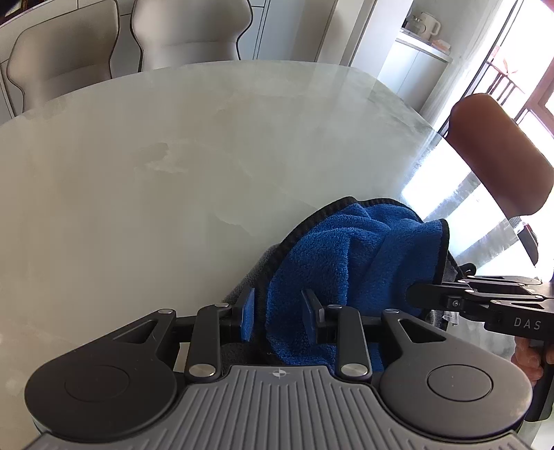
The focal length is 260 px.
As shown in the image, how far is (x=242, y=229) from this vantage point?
0.745 feet

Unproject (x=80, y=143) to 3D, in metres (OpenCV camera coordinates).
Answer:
(-0.249, -0.113, 0.240)

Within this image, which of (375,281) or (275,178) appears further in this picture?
(275,178)

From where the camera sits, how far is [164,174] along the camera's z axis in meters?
0.241

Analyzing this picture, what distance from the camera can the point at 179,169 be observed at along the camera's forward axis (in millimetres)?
248

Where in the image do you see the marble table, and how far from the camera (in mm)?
(155,166), 245 mm

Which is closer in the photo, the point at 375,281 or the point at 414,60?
the point at 375,281

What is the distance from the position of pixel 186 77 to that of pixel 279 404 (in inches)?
18.05

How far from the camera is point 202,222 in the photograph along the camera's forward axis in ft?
0.726

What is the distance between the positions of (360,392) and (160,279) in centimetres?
17.5

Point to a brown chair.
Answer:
(499, 155)

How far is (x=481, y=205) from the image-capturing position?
0.355m

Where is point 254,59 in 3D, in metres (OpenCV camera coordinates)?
(-0.123, -0.893, 1.103)

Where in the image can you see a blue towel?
[350,256]

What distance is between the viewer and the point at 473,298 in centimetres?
13.6

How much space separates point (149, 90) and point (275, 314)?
1.228 feet

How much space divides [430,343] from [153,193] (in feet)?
0.798

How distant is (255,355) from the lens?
146 mm

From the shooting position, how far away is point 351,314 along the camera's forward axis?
0.302ft

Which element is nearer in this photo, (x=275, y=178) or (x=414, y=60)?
(x=275, y=178)
